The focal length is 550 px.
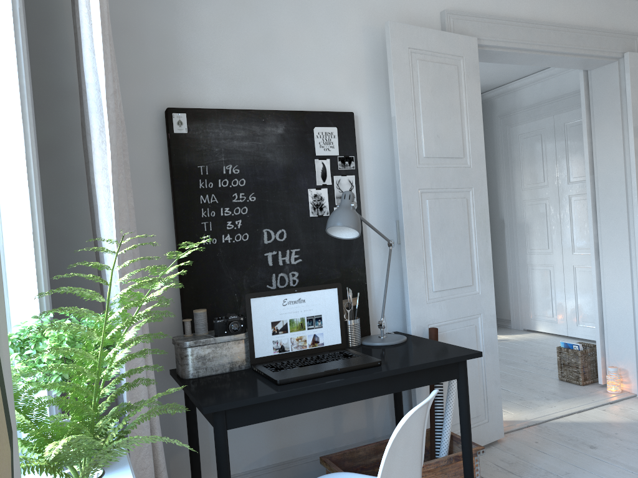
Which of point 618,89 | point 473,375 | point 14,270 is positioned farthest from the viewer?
point 618,89

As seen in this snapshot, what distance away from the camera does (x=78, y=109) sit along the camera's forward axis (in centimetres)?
236

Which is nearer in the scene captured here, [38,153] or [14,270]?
[14,270]

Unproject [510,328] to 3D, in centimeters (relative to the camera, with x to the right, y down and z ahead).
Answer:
(226, 94, 651)

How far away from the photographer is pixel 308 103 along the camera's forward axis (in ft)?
9.21

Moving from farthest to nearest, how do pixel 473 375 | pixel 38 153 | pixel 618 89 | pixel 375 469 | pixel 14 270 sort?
pixel 618 89, pixel 473 375, pixel 375 469, pixel 38 153, pixel 14 270

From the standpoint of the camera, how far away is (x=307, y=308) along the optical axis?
2.38 metres

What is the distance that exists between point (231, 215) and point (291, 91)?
0.71 m

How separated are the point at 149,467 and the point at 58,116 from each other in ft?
4.92

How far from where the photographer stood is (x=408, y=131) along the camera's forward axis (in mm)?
2862

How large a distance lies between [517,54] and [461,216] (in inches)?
46.7

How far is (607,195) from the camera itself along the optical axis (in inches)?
155

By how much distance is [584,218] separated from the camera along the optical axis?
548cm

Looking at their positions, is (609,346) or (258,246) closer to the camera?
(258,246)

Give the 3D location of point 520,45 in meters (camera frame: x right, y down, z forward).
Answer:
(1.23, -1.24, 3.36)

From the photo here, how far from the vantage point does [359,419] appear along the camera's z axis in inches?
115

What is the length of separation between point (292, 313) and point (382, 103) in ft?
4.34

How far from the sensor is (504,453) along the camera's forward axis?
3067 mm

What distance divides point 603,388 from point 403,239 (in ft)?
7.63

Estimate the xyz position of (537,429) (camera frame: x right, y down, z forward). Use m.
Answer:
(1.33, 1.10, 3.37)

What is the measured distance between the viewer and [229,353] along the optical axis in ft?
7.39

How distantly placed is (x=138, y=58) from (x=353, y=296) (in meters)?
1.52
